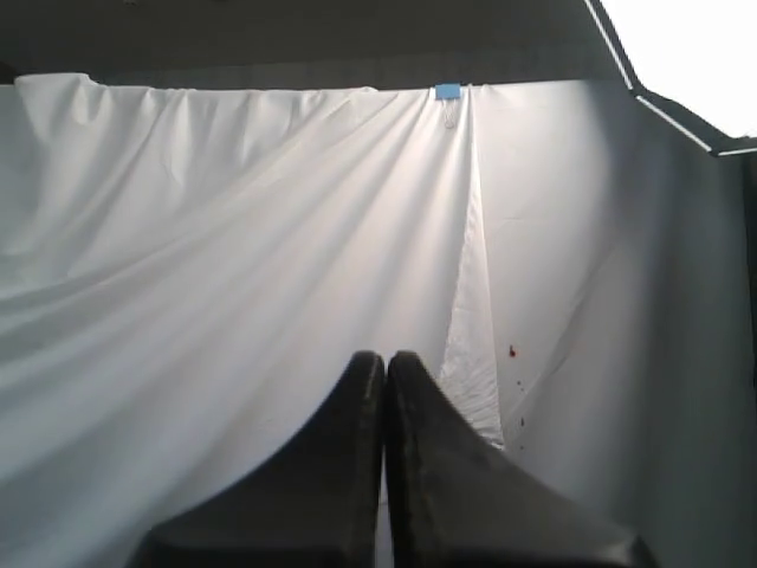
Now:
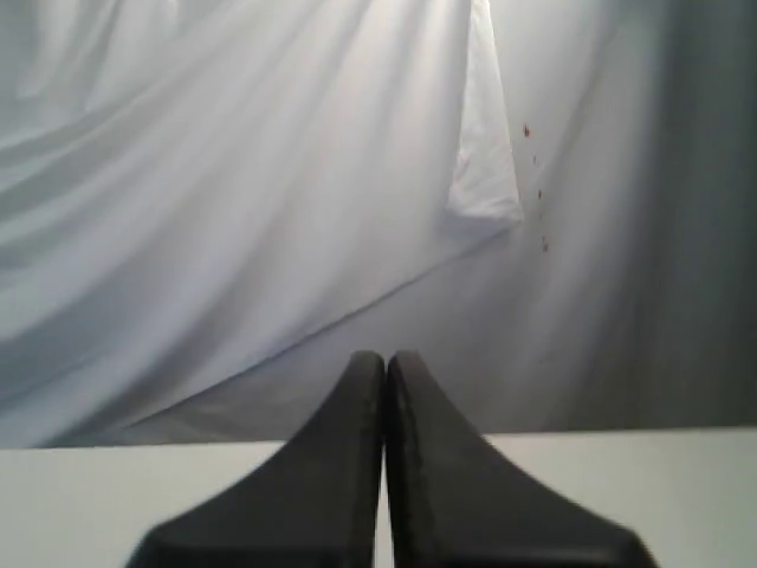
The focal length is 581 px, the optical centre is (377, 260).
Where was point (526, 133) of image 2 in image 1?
[512, 353]
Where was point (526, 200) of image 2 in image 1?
[508, 428]
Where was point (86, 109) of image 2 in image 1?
[71, 272]
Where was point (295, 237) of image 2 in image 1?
[260, 431]
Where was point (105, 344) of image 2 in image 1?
[27, 529]
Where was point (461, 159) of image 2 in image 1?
[444, 373]
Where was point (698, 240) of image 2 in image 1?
[683, 491]
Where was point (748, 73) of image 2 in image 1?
[730, 326]
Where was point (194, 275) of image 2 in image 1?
[143, 460]
